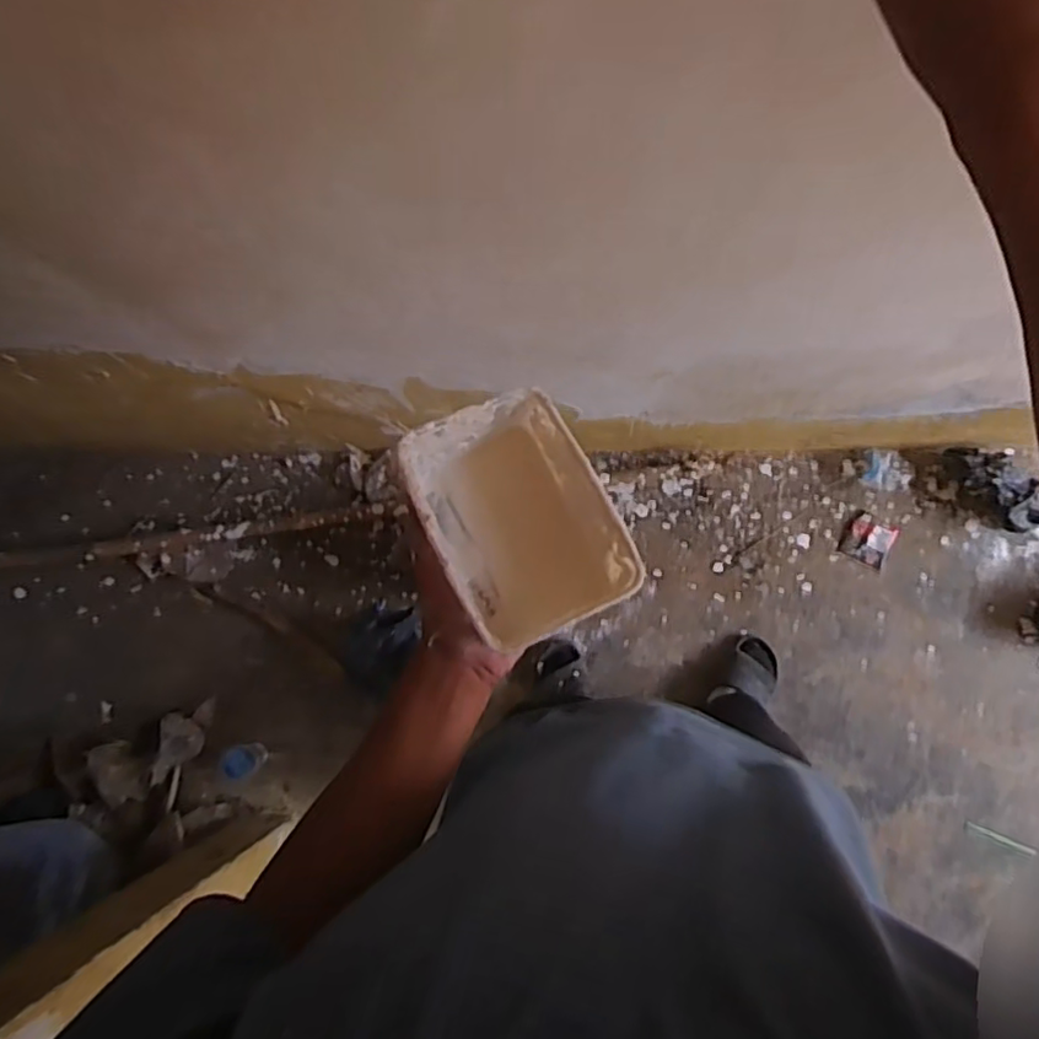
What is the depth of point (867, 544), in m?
1.43
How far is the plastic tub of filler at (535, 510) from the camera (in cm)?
51.2
